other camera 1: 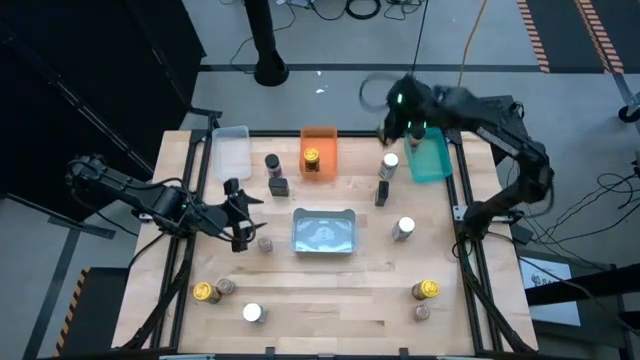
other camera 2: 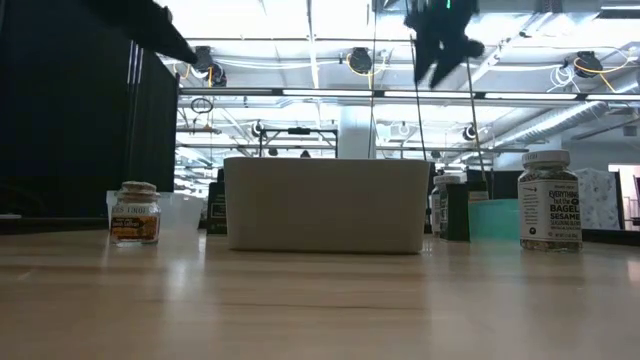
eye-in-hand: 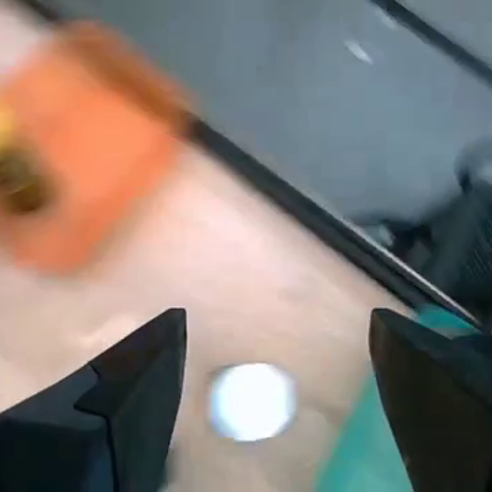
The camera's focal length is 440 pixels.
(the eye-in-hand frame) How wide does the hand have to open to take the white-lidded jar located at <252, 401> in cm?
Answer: 5.2 centimeters
